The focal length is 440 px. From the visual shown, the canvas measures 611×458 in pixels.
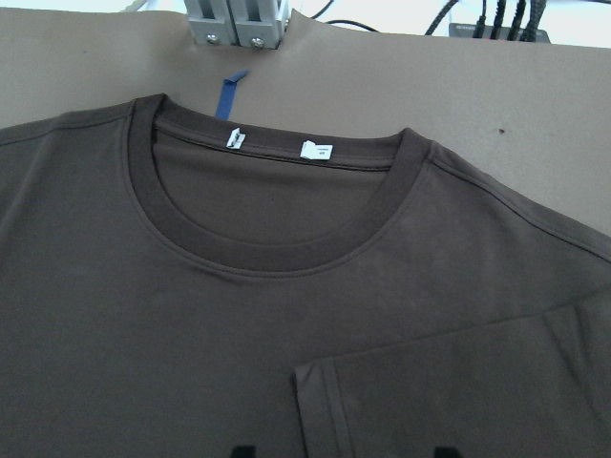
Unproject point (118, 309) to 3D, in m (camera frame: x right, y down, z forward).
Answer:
(-0.108, 0.047, 0.253)

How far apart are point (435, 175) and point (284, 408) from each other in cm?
16.2

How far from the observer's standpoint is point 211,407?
0.751 feet

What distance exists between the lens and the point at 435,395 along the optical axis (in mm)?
225

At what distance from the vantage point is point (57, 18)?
34.9 centimetres

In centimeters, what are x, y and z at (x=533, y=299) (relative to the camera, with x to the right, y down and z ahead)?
(12.3, 3.9, 24.0)

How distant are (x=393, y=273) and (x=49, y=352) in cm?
19.8

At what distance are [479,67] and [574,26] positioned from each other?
0.660 feet

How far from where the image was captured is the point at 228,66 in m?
0.318

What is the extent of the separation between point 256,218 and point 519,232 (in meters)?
0.155

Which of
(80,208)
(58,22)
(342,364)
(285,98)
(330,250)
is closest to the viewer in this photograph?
(342,364)

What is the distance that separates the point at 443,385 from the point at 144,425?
15.5 centimetres

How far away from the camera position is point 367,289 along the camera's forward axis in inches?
9.79

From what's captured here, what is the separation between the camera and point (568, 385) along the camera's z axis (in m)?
0.222

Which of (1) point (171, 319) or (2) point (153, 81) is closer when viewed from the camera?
(1) point (171, 319)

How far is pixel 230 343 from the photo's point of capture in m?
0.241

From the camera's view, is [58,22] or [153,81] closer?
[153,81]

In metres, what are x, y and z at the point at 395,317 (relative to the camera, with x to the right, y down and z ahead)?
(0.049, 0.049, 0.242)

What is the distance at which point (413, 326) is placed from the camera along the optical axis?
239mm

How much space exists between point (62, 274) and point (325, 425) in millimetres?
176

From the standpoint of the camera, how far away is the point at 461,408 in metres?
0.222

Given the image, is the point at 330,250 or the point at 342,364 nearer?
the point at 342,364

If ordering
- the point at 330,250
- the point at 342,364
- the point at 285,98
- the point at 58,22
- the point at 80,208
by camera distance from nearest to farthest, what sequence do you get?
1. the point at 342,364
2. the point at 330,250
3. the point at 80,208
4. the point at 285,98
5. the point at 58,22
